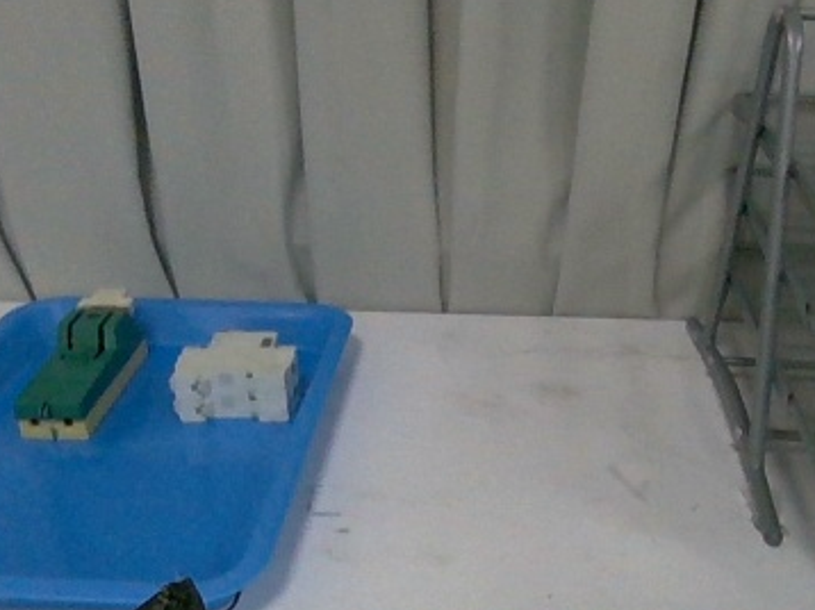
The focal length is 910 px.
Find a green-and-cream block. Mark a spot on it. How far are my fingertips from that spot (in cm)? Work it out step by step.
Where the fingertips would meet: at (556, 594), depth ≈ 10.2 cm
Green-and-cream block: at (76, 367), depth ≈ 62.0 cm
Ahead = object depth − fingertip depth = 62.0 − 10.2 = 51.8 cm
Right of the fingertips ≈ -28.3 cm
Down from the fingertips ≈ -4.6 cm
Straight-line distance = √(ahead² + right² + down²) = √(51.8² + (-28.3)² + (-4.6)²) = 59.2 cm
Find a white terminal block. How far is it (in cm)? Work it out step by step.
Location: (235, 381)
Edge pixels: (171, 376), (297, 376)
Size in the image = 297 − 171 = 126 px
Physical size ≈ 8.2 cm
Depth = focal length × physical size ÷ size in the image = 910 × 8.2 ÷ 126 = 59.2 cm
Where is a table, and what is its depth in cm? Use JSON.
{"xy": [527, 595], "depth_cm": 48.0}
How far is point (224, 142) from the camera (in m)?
0.677
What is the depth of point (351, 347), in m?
0.721
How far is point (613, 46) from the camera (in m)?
0.623
